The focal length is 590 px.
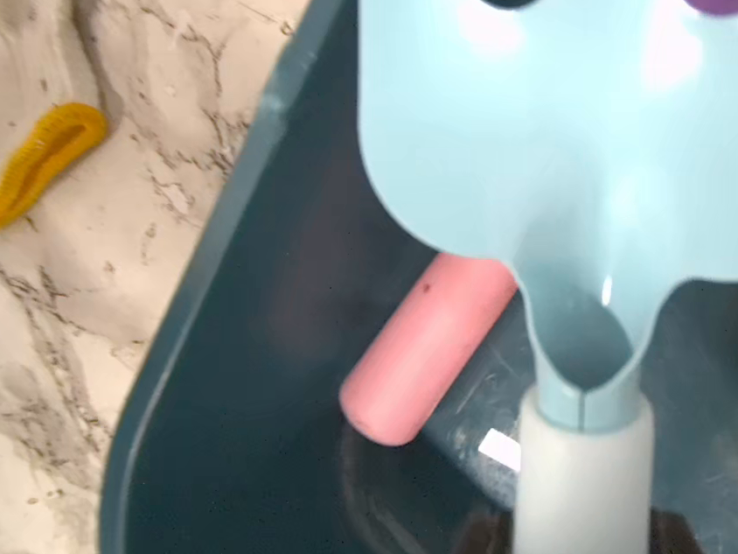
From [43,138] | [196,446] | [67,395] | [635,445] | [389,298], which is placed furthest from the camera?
[67,395]

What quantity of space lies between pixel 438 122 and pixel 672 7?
34 millimetres

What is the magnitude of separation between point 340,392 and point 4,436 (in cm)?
17.4

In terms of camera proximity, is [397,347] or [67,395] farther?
[67,395]

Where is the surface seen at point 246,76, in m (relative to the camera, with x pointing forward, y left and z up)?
(0.222, 0.039, 0.065)

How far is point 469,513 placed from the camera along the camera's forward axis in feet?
0.58

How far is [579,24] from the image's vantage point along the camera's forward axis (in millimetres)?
70

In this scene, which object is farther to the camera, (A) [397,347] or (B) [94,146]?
(B) [94,146]

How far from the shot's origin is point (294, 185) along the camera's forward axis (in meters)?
0.13

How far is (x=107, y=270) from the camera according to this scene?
0.853 ft

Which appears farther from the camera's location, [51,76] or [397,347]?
[51,76]

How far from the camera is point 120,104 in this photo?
25.3 cm

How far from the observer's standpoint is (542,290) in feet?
0.25

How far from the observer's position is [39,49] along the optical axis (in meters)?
0.26

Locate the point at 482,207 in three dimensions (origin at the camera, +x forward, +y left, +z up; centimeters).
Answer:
(8.0, -1.6, 0.9)

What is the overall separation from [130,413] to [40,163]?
0.491ft

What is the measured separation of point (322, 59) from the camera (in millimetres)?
118

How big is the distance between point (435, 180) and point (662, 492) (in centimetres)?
11.7

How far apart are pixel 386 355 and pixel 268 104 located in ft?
0.23

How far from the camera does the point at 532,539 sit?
0.244 feet

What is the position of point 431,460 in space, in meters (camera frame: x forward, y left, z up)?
(0.183, -0.020, -0.051)

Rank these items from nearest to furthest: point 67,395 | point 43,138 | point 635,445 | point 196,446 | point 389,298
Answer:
point 635,445, point 196,446, point 389,298, point 43,138, point 67,395
